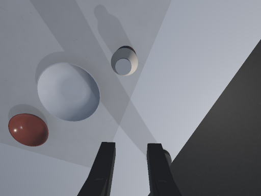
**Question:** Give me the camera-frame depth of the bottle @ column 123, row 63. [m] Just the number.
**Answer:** 0.274

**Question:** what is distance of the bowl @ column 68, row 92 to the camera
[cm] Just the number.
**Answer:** 46.5

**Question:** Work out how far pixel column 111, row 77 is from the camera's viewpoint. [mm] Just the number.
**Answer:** 451

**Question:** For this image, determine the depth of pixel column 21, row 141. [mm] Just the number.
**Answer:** 502

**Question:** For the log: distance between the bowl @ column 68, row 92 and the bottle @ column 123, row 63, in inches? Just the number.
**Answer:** 10.5

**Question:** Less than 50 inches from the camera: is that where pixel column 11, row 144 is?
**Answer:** Yes

